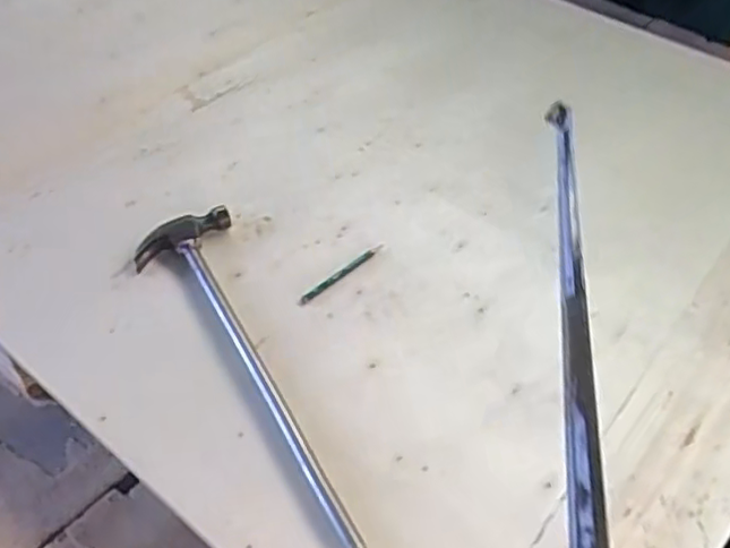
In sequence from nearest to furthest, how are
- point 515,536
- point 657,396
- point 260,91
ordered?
point 515,536 < point 657,396 < point 260,91

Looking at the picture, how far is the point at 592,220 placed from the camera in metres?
0.815

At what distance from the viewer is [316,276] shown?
2.277ft

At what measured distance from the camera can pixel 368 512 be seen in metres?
0.547

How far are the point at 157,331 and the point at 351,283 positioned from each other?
186 mm

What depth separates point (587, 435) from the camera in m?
0.357

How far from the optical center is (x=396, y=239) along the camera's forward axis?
2.445ft

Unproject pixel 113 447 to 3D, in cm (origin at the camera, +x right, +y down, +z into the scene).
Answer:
(-20.2, 14.0, 57.5)

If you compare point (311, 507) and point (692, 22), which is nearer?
point (311, 507)

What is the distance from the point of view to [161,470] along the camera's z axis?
56.1 cm

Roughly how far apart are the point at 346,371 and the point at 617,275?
303 millimetres

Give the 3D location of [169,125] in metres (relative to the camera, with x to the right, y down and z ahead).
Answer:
(-0.230, -0.175, 0.841)

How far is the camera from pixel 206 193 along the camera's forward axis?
75.2 centimetres

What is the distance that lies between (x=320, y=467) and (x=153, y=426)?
0.140m

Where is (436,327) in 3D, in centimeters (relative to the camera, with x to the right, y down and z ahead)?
(6.6, 5.0, 67.4)

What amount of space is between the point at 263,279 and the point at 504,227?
0.263 m

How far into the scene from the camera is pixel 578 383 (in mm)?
382

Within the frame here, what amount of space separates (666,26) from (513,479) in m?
1.106

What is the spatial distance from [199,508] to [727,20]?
127.4 cm

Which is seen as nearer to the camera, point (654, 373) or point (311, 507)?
point (311, 507)

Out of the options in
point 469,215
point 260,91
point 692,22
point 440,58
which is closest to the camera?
point 469,215

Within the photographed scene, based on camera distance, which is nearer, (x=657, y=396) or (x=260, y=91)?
(x=657, y=396)

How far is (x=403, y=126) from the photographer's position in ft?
2.914
